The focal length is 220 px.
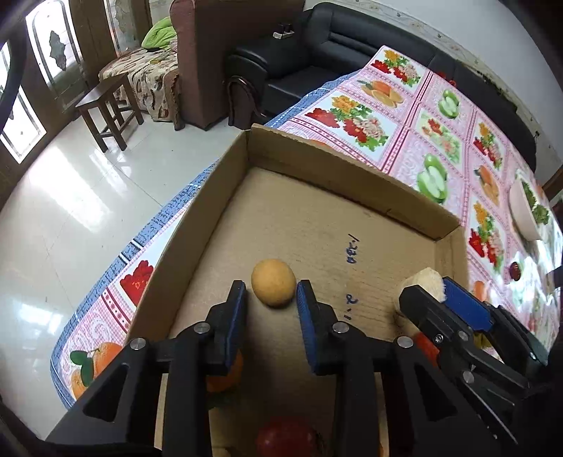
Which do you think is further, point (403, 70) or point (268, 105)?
point (268, 105)

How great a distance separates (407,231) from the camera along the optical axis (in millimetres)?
166

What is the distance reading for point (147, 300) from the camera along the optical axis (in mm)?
93

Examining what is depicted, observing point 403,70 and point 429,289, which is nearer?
point 429,289

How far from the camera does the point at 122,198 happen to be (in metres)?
1.055

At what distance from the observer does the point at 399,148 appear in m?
0.217

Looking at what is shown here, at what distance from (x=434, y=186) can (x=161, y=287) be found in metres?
0.281

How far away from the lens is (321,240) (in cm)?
15.2

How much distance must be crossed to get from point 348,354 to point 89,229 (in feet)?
4.658

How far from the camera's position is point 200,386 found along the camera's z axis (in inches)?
2.05

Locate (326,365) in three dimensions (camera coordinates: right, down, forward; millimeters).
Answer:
(20, 48, 65)

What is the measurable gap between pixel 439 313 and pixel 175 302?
15.1cm

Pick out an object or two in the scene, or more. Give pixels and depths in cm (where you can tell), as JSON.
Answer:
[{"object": "cardboard box", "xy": [338, 183], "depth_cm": 16.1}, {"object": "black sofa", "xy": [352, 39]}, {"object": "round yellow fruit", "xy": [273, 287], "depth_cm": 11.4}]

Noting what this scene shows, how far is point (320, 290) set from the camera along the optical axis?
0.137 m

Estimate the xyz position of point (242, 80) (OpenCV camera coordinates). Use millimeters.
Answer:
(-153, -821, 972)

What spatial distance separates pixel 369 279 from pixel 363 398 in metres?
0.110

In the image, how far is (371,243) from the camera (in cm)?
15.6

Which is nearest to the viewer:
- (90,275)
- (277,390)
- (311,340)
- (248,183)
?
(311,340)
